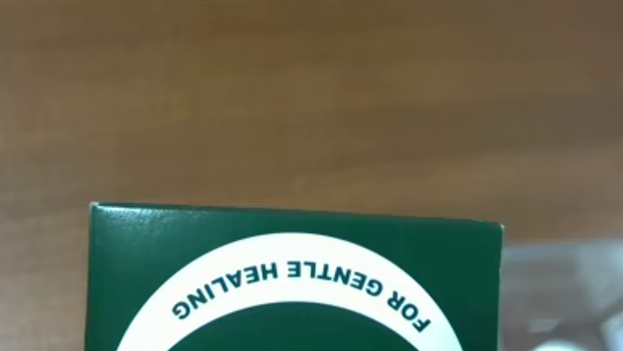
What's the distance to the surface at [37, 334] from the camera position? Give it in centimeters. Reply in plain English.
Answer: The distance from the camera to the surface at [37, 334] is 26.8 centimeters.
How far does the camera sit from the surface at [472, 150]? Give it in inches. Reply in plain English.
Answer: The z-distance from the camera to the surface at [472, 150] is 14.8 inches.
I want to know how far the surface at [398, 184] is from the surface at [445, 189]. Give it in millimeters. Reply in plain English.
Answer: In the real scene, the surface at [398, 184] and the surface at [445, 189] are separated by 32 millimeters, point to point.
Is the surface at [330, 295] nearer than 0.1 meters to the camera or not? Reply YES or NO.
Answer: YES
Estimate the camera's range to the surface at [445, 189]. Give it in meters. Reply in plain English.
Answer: The surface at [445, 189] has a depth from the camera of 0.353 meters.
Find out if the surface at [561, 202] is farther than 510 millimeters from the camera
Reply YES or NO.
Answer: NO
